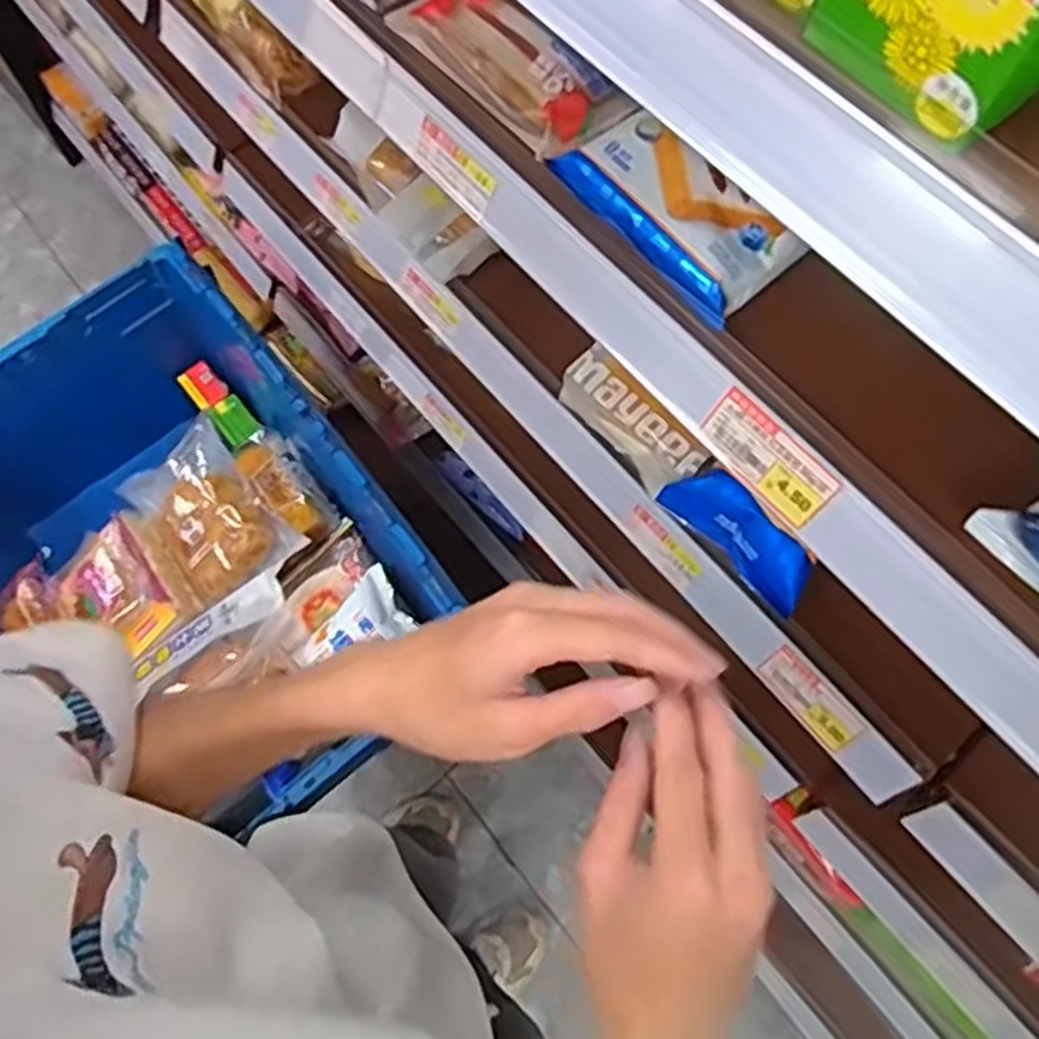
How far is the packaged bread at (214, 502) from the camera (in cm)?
90.3
